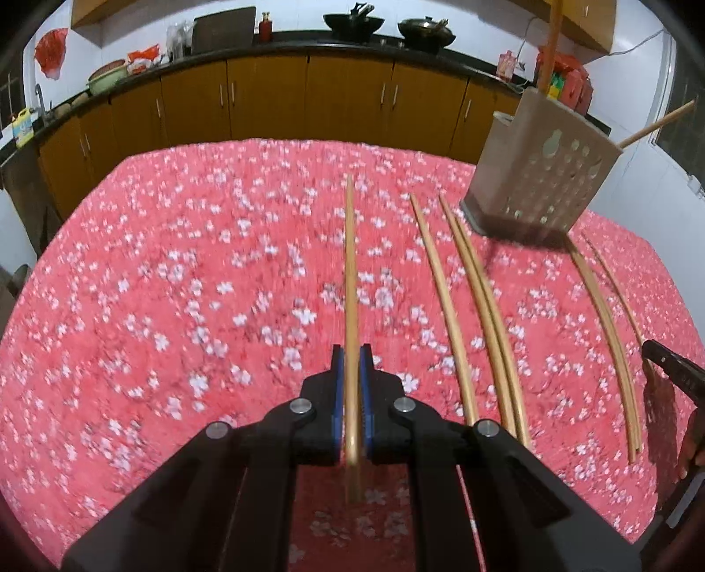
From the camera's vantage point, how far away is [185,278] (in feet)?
0.532

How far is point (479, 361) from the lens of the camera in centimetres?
14.9

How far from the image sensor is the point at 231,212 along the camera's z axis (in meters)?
0.210

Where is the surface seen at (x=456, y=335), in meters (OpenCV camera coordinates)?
(0.064, 0.029, 0.154)

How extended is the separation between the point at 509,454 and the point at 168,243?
24.4cm

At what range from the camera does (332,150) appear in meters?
0.298

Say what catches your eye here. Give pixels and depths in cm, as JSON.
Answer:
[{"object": "perforated beige plastic holder", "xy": [540, 176], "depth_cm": 17.4}, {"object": "long thin chopstick", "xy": [351, 282], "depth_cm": 16.4}, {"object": "floral red tabletop", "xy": [176, 286], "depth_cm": 15.7}]

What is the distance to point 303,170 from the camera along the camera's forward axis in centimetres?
26.1

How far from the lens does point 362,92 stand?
1012mm

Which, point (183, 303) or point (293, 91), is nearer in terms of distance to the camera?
point (183, 303)

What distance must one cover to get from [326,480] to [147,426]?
0.099 m

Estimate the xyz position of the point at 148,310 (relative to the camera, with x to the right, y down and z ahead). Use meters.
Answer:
(-0.134, 0.016, 0.142)

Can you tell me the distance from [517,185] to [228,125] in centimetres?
136.2

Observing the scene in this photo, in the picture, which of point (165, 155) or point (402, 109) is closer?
point (165, 155)

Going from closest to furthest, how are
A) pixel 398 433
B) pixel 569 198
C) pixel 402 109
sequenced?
pixel 398 433
pixel 569 198
pixel 402 109

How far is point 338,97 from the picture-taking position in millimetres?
1028

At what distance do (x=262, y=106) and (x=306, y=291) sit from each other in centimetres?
127.1

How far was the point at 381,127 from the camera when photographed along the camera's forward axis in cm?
116.5
